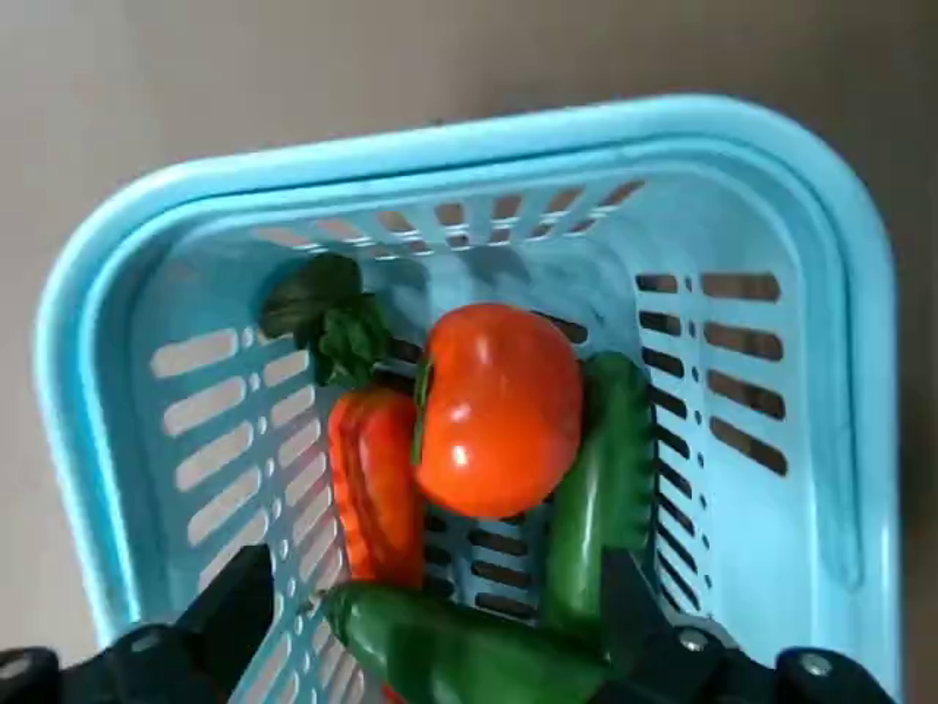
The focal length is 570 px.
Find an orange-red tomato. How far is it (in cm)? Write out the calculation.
Position in the image: (503, 404)
Edges: (492, 516), (510, 307)
Size in the image = sqrt((510 - 492)^2 + (516 - 307)^2) = 210 px
Physical size: about 8.2 cm
Distance from the camera = focal length * physical size / size in the image = 570 * 8.2 / 210 = 22.3 cm
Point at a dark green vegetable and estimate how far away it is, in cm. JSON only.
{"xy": [320, 307], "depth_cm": 23.8}
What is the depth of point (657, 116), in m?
0.122
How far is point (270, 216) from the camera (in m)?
0.139
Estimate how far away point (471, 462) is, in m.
0.211
